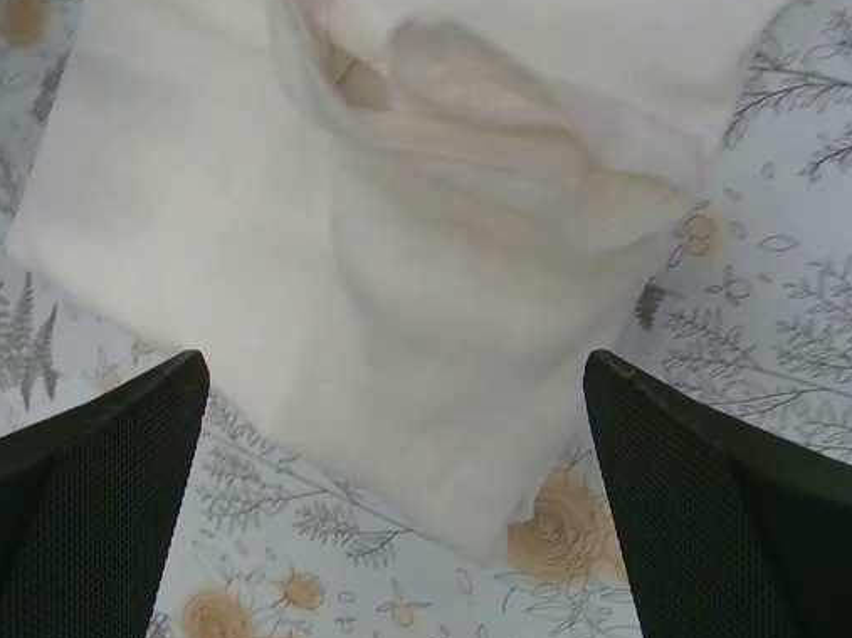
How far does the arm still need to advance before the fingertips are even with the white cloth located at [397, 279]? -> ~0.062 m.
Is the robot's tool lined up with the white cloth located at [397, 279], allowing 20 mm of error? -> No.
